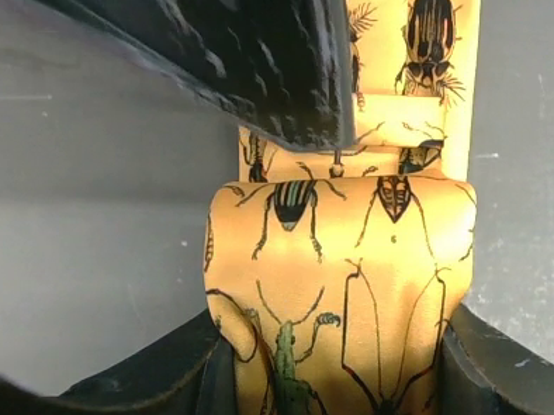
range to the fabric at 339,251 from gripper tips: 2 inches
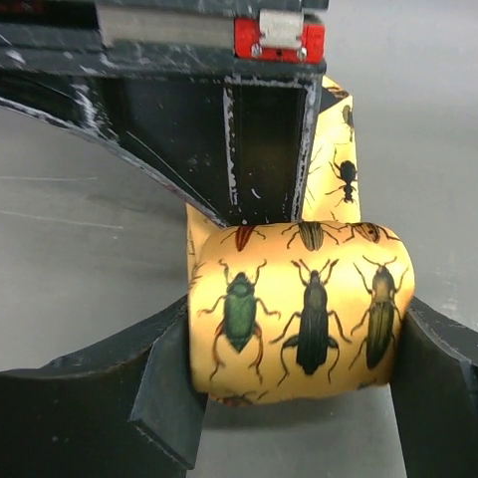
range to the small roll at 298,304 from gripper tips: 2 inches
